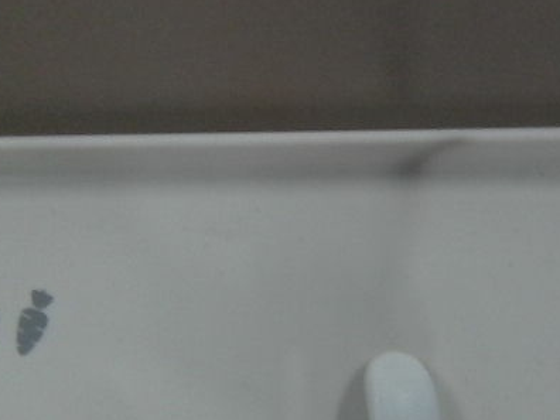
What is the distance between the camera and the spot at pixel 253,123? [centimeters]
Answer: 16.6
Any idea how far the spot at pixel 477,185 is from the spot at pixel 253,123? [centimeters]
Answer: 5.8
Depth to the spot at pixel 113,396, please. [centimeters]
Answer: 16.8
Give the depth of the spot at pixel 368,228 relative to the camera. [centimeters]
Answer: 16.4
